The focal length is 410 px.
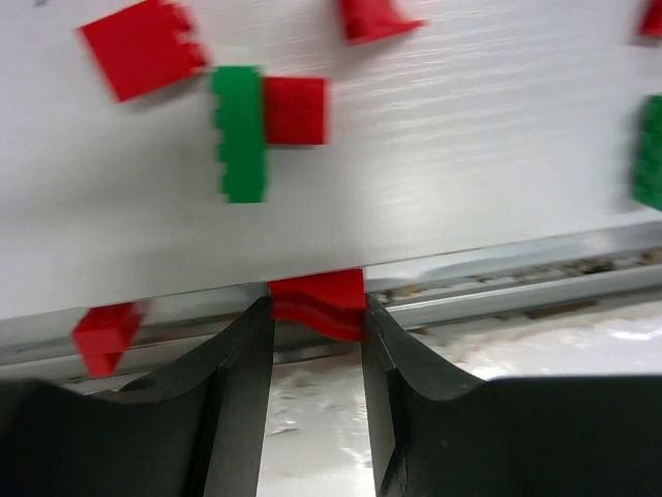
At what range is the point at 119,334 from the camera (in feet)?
0.447

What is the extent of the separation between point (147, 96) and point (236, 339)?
0.216 feet

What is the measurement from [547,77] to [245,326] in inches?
4.18

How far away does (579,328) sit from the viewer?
0.146 metres

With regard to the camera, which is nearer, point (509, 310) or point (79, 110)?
point (79, 110)

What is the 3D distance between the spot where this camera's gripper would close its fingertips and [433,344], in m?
0.045

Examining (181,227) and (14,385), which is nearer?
(14,385)

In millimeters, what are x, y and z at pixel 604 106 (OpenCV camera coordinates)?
(77, -41, 115)

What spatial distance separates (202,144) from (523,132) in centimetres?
9.0

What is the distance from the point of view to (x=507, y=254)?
15.1 centimetres

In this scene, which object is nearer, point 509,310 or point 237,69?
point 237,69

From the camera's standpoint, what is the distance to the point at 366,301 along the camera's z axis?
0.133 m

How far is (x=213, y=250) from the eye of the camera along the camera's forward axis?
0.124 metres

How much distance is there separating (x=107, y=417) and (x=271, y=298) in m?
0.094

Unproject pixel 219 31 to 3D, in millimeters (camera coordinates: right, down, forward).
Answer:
(-28, -54, 99)

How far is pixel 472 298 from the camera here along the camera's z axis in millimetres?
159

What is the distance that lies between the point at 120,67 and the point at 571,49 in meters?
0.112

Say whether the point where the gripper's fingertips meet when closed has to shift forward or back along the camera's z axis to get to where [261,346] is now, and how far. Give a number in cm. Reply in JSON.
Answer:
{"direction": "back", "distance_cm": 3.5}

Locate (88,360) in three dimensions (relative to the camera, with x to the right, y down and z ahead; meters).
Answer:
(-0.084, 0.038, 0.140)

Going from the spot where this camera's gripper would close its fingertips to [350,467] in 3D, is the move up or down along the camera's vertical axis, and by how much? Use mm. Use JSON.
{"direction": "down", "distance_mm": 70}

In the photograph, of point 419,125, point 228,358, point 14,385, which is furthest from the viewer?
point 419,125

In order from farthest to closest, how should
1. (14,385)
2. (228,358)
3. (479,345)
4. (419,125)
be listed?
(479,345), (419,125), (228,358), (14,385)

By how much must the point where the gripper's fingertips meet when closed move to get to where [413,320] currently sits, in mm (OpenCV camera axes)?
(37, 8, 12)

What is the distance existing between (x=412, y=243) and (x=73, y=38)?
4.12 inches

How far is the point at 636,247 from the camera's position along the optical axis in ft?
0.509

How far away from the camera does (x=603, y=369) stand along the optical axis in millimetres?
155

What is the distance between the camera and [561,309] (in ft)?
0.541
